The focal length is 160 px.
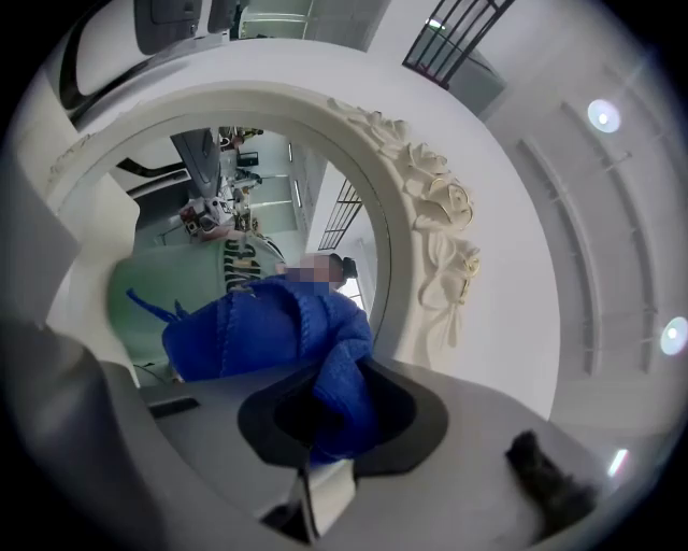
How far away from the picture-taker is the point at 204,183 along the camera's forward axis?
0.63 meters

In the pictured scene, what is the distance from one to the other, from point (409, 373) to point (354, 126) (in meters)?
0.23

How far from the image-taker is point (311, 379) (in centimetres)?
7.7

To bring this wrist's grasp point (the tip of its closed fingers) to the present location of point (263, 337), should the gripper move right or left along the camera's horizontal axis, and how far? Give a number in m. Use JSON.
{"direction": "left", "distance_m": 0.046}

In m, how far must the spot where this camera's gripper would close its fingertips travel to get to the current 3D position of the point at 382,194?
0.15

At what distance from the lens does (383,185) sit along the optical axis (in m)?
0.15

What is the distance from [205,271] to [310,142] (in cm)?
52.2

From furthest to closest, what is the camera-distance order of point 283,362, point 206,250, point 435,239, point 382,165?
1. point 206,250
2. point 382,165
3. point 435,239
4. point 283,362

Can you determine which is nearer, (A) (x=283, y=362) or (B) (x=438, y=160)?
(A) (x=283, y=362)

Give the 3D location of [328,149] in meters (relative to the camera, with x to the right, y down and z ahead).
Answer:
(-0.022, -0.159, 0.176)

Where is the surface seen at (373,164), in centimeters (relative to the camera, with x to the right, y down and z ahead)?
(2.8, -11.4, 14.8)

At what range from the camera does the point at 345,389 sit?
74 mm

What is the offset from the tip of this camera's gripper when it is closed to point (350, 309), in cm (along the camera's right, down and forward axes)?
(1.0, -2.8, 0.7)

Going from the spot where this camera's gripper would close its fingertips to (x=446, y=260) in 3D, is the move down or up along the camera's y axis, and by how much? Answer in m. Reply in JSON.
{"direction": "up", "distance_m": 0.063}

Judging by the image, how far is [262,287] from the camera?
0.11m

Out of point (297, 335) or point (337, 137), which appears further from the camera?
point (337, 137)

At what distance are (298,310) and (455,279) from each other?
0.377ft

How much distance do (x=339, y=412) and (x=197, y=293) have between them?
58.1cm

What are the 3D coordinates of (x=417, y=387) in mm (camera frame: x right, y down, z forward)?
(32, 50, 61)

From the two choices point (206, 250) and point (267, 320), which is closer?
point (267, 320)

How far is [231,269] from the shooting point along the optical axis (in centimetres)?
47.5

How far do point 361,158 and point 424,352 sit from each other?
0.625 ft

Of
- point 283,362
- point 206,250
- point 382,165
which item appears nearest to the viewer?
point 283,362

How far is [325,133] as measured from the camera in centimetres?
16.2

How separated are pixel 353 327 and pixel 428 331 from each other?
51 mm

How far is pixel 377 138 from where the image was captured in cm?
14.1

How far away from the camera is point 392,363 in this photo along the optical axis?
0.290 feet
